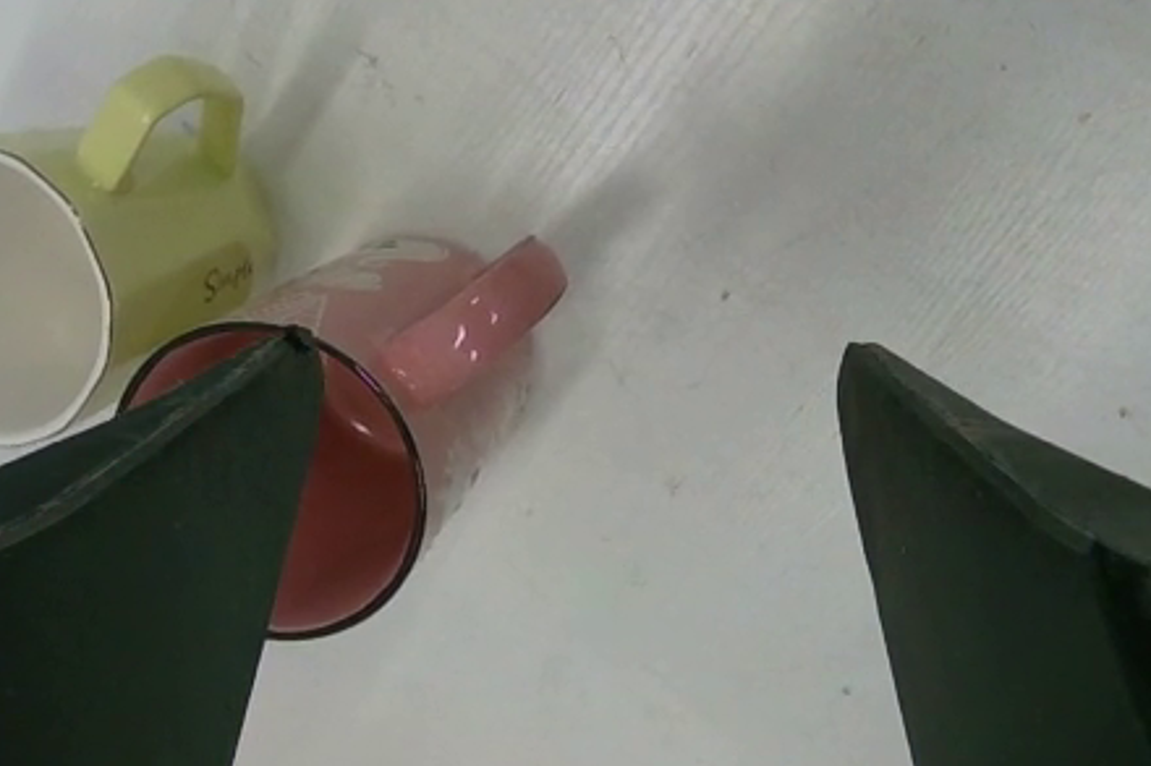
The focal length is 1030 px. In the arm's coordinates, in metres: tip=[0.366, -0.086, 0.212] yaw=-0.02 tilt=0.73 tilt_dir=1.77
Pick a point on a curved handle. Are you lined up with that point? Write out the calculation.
Curved handle: pixel (446, 349)
Where the gripper would land if lowered vertically: (714, 191)
Gap right in the image ~ -0.054 m
Gap up in the image ~ -0.028 m
Image right, in the arm's axes = (cos(yaw), sin(yaw)) = (cos(-0.02), sin(-0.02)) = (1.000, -0.020)
Image up, in the arm's axes = (-sin(yaw), cos(yaw)) = (0.020, 1.000)
Move = gap right * image right + gap up * image up = -0.054 * (1.000, -0.020) + (-0.028) * (0.020, 1.000) = (-0.055, -0.027) m
Goal = tip + move = (0.366, -0.086) + (-0.055, -0.027) = (0.311, -0.113) m
Length of the move = sqrt((-0.055)**2 + (-0.027)**2) = 0.061 m
Lined up (within 0.02 m)? 0.061 >= 0.02, so no
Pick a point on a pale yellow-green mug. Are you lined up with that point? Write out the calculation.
Pale yellow-green mug: pixel (17, 265)
Where the gripper would land if lowered vertically: (714, 191)
Gap right in the image ~ -0.190 m
Gap up in the image ~ -0.017 m
Image right, in the arm's axes = (cos(yaw), sin(yaw)) = (cos(-0.02), sin(-0.02)) = (1.000, -0.020)
Image up, in the arm's axes = (-sin(yaw), cos(yaw)) = (0.020, 1.000)
Move = gap right * image right + gap up * image up = -0.190 * (1.000, -0.020) + (-0.017) * (0.020, 1.000) = (-0.190, -0.013) m
Goal = tip + move = (0.366, -0.086) + (-0.190, -0.013) = (0.176, -0.099) m
Length of the move = sqrt((-0.190)**2 + (-0.013)**2) = 0.190 m
Lined up (within 0.02 m)? 0.190 >= 0.02, so no
